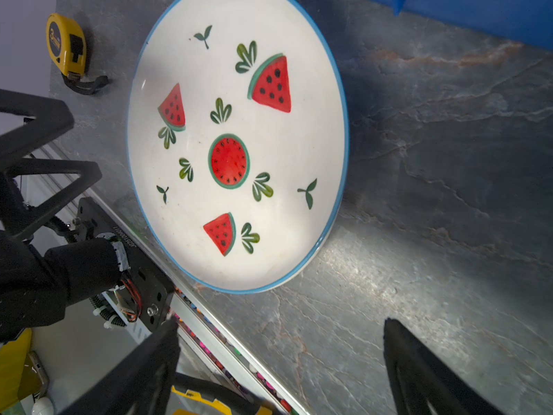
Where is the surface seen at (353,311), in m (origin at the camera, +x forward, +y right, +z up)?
(0.172, 0.057, -0.071)

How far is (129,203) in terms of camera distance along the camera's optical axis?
29.3 centimetres

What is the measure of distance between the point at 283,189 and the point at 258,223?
0.034 meters

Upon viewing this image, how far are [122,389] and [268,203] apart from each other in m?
0.124

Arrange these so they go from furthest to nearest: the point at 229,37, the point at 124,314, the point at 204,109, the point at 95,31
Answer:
1. the point at 124,314
2. the point at 95,31
3. the point at 204,109
4. the point at 229,37

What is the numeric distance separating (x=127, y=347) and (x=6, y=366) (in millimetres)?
395

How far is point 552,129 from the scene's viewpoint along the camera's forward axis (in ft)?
0.364

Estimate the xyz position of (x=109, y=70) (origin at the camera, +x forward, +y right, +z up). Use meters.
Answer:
(0.280, -0.201, 0.155)

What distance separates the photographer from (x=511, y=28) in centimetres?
10.8

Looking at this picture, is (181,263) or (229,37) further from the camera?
(181,263)

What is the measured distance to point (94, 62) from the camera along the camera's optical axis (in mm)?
294

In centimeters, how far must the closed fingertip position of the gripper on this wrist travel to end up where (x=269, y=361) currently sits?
14.7

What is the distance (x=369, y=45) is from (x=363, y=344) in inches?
7.56

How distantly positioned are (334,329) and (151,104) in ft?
0.781

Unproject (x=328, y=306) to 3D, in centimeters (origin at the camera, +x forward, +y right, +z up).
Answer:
(18.2, 4.0, -7.1)

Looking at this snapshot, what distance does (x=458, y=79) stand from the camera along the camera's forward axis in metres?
0.125

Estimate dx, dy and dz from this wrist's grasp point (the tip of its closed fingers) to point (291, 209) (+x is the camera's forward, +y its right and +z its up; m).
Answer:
(0.066, 0.010, 0.046)

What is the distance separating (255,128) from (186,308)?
204mm

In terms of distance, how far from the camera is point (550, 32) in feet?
0.324

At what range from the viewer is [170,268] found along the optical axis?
0.269m

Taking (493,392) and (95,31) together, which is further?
(95,31)

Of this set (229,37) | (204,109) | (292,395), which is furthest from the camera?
(292,395)

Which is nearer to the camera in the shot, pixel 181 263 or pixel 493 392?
pixel 493 392

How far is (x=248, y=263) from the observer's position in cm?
18.8

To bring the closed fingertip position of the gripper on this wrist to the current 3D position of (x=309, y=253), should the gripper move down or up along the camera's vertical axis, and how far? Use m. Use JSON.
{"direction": "up", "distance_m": 0.020}

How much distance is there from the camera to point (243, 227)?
18.7cm

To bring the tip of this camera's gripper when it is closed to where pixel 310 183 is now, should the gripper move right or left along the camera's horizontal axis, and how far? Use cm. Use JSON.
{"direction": "right", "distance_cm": 2.2}
